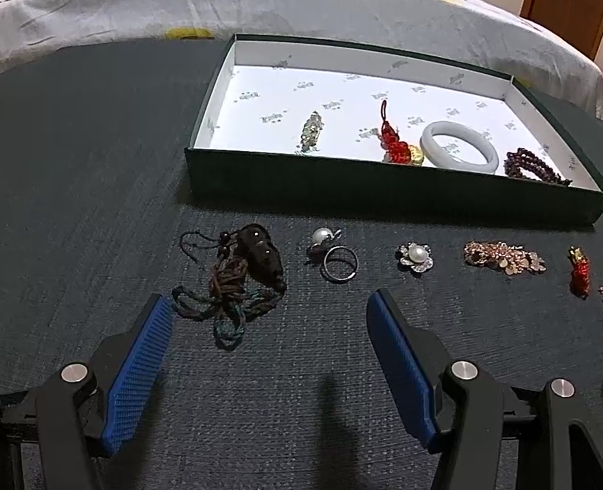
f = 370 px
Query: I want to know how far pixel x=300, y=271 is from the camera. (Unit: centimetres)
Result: 18.5 cm
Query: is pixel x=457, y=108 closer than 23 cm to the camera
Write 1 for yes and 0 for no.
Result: 0
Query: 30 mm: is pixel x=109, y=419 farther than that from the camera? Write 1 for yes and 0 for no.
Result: 1
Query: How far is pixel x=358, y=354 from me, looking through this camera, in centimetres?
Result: 15.9 cm
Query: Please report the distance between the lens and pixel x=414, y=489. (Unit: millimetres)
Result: 119 mm
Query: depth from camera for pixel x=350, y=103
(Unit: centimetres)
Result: 30.2 cm
